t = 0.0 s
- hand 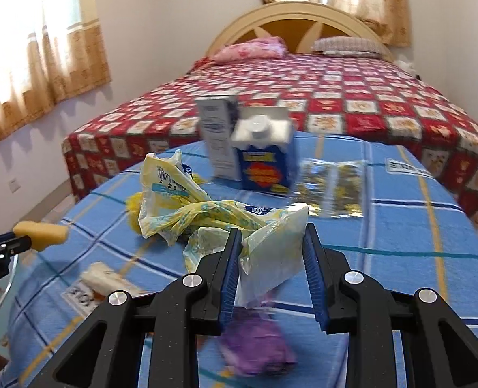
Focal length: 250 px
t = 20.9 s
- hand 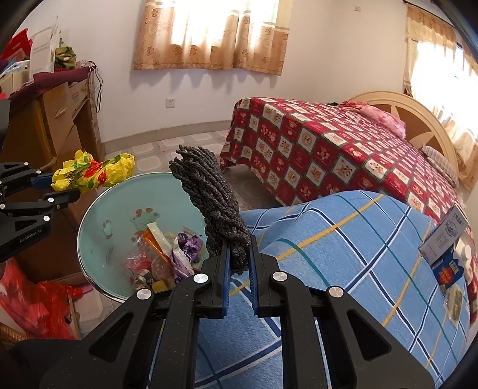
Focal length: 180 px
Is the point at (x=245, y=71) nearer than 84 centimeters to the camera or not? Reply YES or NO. NO
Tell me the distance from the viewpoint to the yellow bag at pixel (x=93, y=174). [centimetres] about 15.9 centimeters
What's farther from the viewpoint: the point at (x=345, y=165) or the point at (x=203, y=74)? the point at (x=203, y=74)
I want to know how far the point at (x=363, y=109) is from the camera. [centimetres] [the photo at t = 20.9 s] about 150.4 centimeters
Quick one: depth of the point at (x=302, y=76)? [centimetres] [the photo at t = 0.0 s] about 105.5 centimeters
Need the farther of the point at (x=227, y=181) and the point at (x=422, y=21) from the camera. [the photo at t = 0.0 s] the point at (x=422, y=21)
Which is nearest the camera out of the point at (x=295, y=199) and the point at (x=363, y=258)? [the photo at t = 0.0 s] the point at (x=363, y=258)
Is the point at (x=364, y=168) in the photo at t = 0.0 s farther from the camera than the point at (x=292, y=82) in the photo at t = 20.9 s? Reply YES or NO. NO
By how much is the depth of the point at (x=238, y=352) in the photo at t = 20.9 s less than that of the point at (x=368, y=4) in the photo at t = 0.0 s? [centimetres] 147.1 centimeters
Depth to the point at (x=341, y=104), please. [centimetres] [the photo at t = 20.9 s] about 168.3 centimeters
